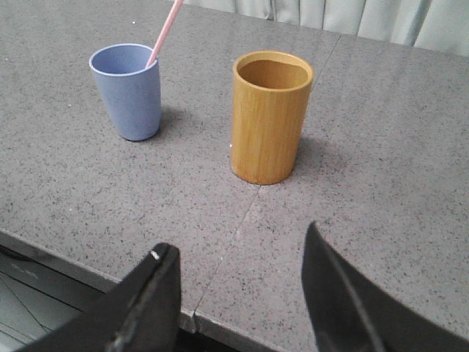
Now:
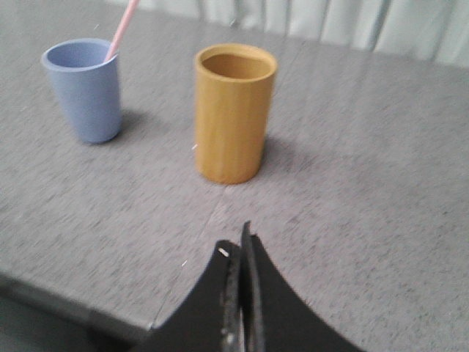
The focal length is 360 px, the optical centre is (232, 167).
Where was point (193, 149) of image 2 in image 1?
[228, 148]
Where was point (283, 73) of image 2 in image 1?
[318, 71]
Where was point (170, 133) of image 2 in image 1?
[207, 131]
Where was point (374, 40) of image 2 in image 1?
[413, 36]
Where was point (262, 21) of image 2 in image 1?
[297, 15]
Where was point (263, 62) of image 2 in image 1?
[299, 70]
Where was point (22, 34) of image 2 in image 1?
[66, 29]
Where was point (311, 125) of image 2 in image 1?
[345, 125]
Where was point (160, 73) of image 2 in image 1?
[196, 70]
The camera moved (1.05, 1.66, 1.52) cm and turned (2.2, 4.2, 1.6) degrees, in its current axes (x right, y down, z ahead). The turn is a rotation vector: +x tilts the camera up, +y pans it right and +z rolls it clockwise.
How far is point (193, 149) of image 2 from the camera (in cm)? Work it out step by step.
In image 1: (228, 148)
Lens distortion: small
With the camera's turn undone = (228, 148) rotated by (-2.2, -4.2, -1.6) degrees = (201, 162)
Parallax in y = 162 − 149 = 13 px
Pixels from centre = 162 − 167 = -5 px
Depth = (focal length × move down − pixels from centre × move ahead) / parallax = (360 × 1.66 − (-5) × 1.52) / 13 = (597.6 − (-7.6)) / 13 = 605.2 / 13 = 46.6 cm
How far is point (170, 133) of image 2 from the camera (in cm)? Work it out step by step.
In image 1: (207, 131)
Lens distortion: small
With the camera's turn undone = (207, 131) rotated by (-2.2, -4.2, -1.6) degrees = (180, 146)
Parallax in y = 146 − 133 = 13 px
Pixels from centre = 146 − 167 = -21 px
Depth = (focal length × move down − pixels from centre × move ahead) / parallax = (360 × 1.66 − (-21) × 1.52) / 13 = (597.6 − (-31.92)) / 13 = 629.52 / 13 = 48.4 cm
